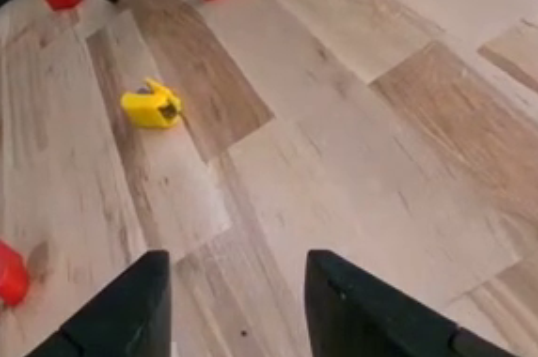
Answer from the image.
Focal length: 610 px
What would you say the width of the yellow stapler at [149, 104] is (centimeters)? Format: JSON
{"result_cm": 3.7}
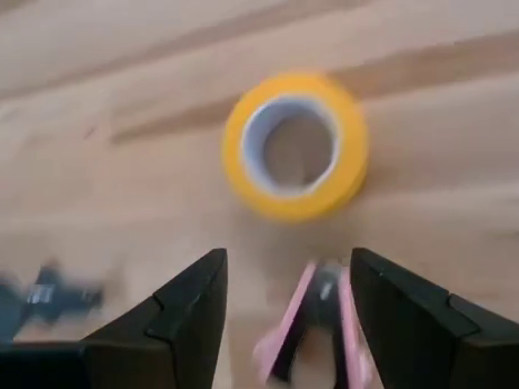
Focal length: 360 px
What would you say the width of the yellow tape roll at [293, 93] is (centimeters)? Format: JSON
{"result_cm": 6.4}
